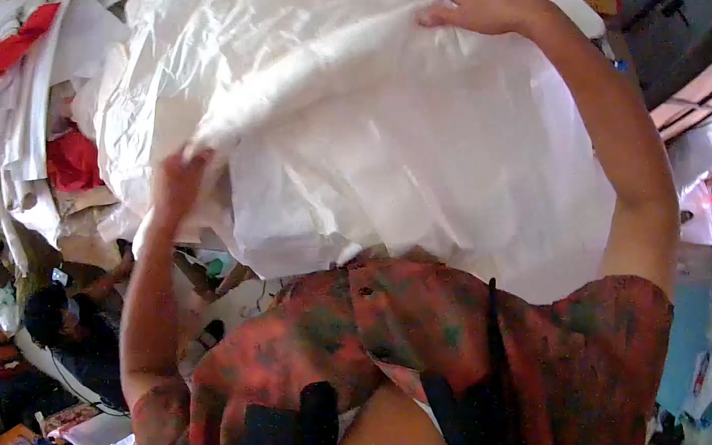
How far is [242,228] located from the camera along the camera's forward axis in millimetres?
419

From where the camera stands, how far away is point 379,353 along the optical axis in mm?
232

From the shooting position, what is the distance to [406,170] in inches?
15.36

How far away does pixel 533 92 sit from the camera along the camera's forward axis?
0.388m

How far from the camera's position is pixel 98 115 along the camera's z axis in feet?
1.337

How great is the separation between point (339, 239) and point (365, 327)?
0.164 m

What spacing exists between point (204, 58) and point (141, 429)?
1.486 feet

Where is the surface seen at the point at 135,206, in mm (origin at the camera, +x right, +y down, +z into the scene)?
(-413, -30, 487)

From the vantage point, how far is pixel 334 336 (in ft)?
0.853

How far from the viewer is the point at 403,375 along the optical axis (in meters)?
0.203

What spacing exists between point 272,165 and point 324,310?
0.205 metres

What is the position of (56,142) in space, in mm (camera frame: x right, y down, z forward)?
(-715, -201, 483)

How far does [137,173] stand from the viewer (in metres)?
0.432

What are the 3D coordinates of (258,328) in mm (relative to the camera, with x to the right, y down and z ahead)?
(-95, 108, 294)

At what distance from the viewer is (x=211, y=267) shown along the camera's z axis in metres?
1.094
